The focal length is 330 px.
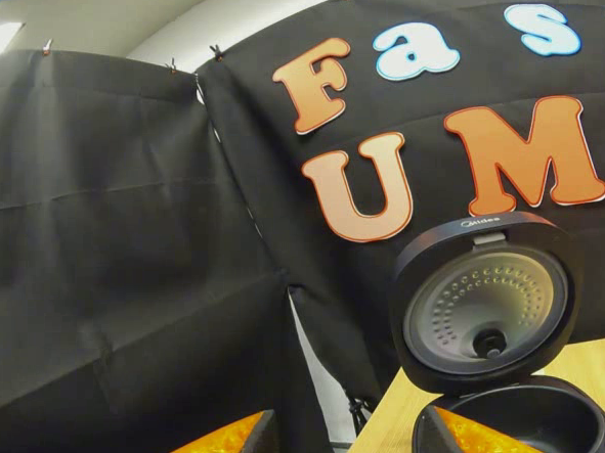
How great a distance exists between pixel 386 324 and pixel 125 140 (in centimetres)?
102.6

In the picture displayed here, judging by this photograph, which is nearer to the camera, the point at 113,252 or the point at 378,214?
the point at 113,252

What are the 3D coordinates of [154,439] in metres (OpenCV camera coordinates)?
(-0.365, 0.525, 0.543)

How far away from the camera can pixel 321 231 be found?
3.471ft

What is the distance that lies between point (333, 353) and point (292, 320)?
209 millimetres

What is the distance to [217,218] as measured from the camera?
100.0 cm

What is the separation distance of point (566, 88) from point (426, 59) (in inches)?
15.20

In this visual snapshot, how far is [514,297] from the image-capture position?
0.305 meters

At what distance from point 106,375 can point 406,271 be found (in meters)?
0.642

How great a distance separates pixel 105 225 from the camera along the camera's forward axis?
68.9 cm

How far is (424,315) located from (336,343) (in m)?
0.835

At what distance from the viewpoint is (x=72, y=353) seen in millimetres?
499

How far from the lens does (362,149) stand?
2.943ft

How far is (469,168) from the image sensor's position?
73.1cm

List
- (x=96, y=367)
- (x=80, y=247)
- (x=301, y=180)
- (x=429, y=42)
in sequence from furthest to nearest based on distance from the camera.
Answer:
(x=301, y=180) > (x=429, y=42) > (x=80, y=247) > (x=96, y=367)

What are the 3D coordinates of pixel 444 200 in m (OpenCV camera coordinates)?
(0.360, -0.084, 0.783)

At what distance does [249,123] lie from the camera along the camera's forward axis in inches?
43.66

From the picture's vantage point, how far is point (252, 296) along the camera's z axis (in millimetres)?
974

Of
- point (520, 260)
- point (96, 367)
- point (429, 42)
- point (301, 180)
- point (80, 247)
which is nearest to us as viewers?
point (520, 260)

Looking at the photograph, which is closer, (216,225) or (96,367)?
(96,367)

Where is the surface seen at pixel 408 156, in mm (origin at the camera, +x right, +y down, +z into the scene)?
(276, -219, 826)

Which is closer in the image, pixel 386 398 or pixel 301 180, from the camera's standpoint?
pixel 386 398

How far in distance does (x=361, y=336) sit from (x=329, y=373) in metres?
0.223
